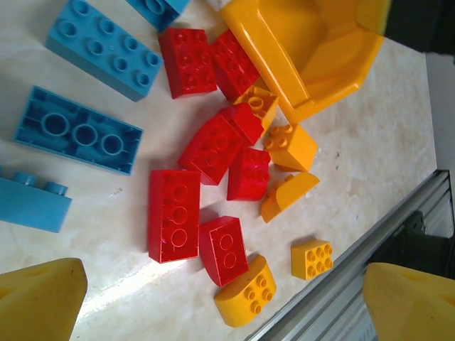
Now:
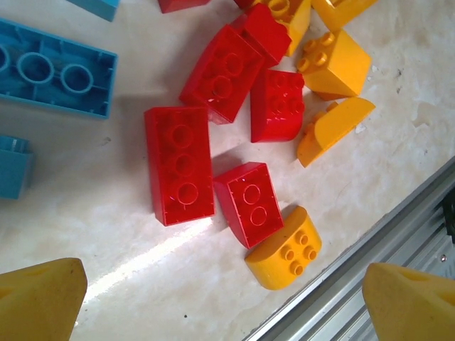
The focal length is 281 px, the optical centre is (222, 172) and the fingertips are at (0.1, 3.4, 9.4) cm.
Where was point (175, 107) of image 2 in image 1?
[177, 170]
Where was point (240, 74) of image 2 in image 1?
[225, 150]
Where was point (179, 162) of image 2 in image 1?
[175, 212]
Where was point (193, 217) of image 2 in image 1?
[181, 257]
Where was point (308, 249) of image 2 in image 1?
[266, 291]
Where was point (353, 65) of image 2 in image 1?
[305, 149]
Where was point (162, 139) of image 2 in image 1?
[165, 194]
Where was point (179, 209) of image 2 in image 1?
[170, 250]
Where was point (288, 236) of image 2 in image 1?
[251, 279]
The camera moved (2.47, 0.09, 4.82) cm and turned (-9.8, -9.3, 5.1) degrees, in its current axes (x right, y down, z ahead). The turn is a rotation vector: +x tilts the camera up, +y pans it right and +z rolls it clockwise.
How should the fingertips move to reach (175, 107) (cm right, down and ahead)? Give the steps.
In image 1: (177, 170)
Lens distortion: small
Corrected for the turn = (177, 170) rotated by (9.8, 9.3, -5.1) degrees = (221, 124)
Parallax in x = 221 − 175 = 46 px
Pixels from centre = 221 − 222 = -1 px
Depth = (focal length × move right − pixels from centre × move ahead) ÷ parallax = (281 × 2.47 − (-1) × 4.82) ÷ 46 = (694.07 − (-4.82)) ÷ 46 = 698.89 ÷ 46 = 15.2 cm
Right of the camera = (x − centre x) × depth ÷ focal length = (175 − 222) × 15.2 ÷ 281 = -2.5 cm
Down from the camera = (y − centre y) × depth ÷ focal length = (107 − 172) × 15.2 ÷ 281 = -3.5 cm
Offset = (right, down, depth) − fingertips = (-2.5, -3.5, 15.2) − (0.1, 3.4, 9.4) = (-2.6, -6.9, 5.8) cm
Between the fingers? no
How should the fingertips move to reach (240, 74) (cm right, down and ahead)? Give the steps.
In image 1: (225, 150)
Lens distortion: small
Corrected for the turn = (225, 150) rotated by (9.8, 9.3, -5.1) degrees = (268, 97)
Parallax in x = 268 − 240 = 28 px
Pixels from centre = 268 − 222 = 46 px
Depth = (focal length × move right − pixels from centre × move ahead) ÷ parallax = (281 × 2.47 − 46 × 4.82) ÷ 28 = (694.07 − 221.72) ÷ 28 = 472.35 ÷ 28 = 16.9 cm
Right of the camera = (x − centre x) × depth ÷ focal length = (240 − 222) × 16.9 ÷ 281 = 1.1 cm
Down from the camera = (y − centre y) × depth ÷ focal length = (74 − 172) × 16.9 ÷ 281 = -5.9 cm
Offset = (right, down, depth) − fingertips = (1.1, -5.9, 16.9) − (0.1, 3.4, 9.4) = (1.0, -9.3, 7.5) cm
Between the fingers? no
